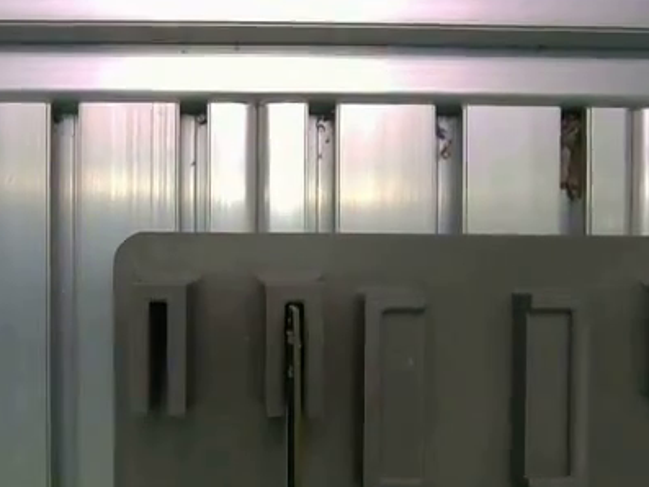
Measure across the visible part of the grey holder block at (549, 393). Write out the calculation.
Real size ≈ 2.0 cm
Edges: (514, 393), (587, 393)
Size in pixels = 587 − 514 = 73 px
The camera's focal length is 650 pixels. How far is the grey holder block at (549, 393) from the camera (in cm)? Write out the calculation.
Depth = focal length × real size ÷ size in pixels = 650 × 2.0 ÷ 73 = 17.8 cm
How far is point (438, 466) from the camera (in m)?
0.195
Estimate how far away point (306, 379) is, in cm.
17.2
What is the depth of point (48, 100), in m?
0.200
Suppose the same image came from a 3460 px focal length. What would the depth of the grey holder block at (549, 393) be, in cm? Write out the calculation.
Depth = focal length × real size ÷ size in pixels = 3460 × 2.0 ÷ 73 = 94.8 cm
